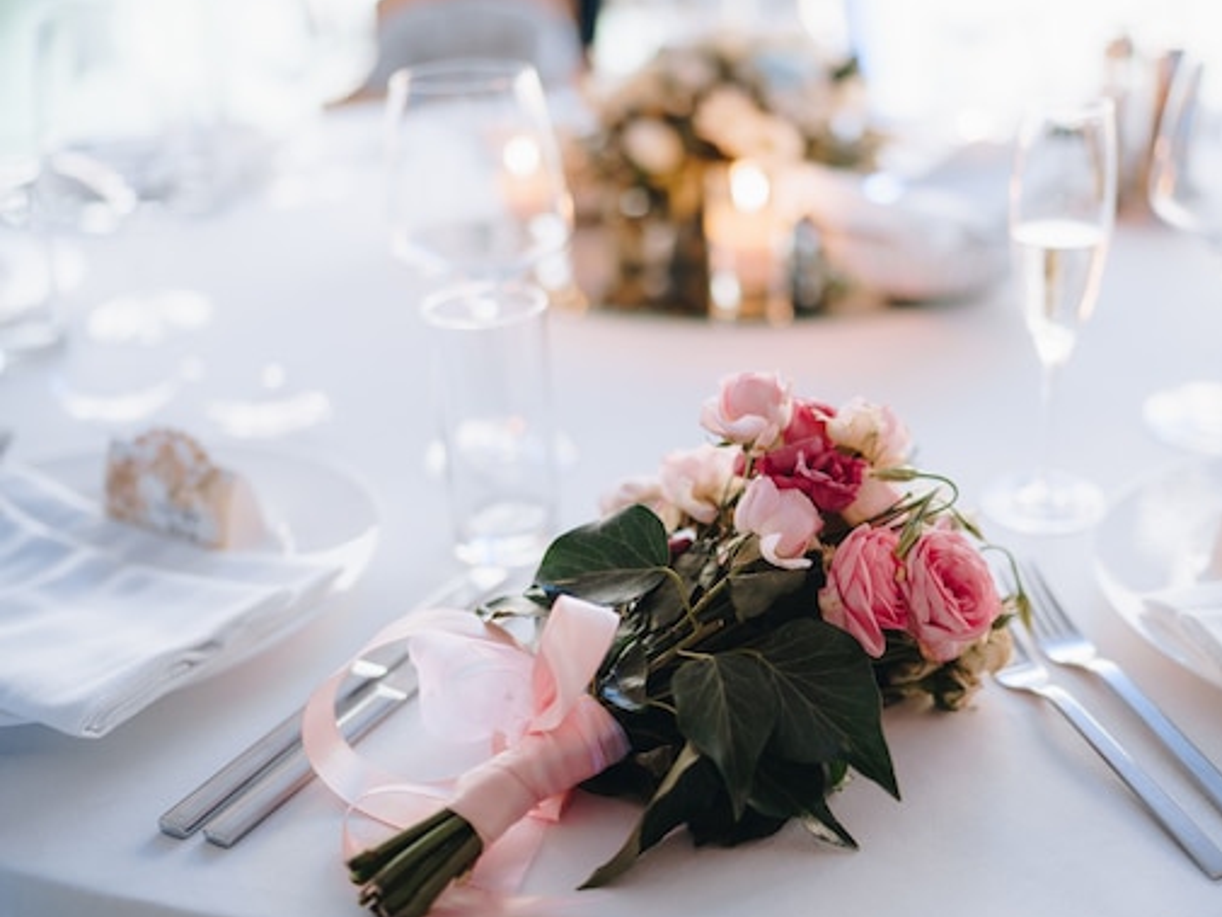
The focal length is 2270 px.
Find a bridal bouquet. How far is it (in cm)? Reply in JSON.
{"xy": [731, 639], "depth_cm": 86.5}
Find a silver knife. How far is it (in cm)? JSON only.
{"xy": [289, 731], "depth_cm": 90.1}
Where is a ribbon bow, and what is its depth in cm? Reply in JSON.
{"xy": [492, 712], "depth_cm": 86.5}
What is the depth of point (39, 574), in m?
1.000
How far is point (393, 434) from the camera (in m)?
1.216
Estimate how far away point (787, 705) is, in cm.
82.4
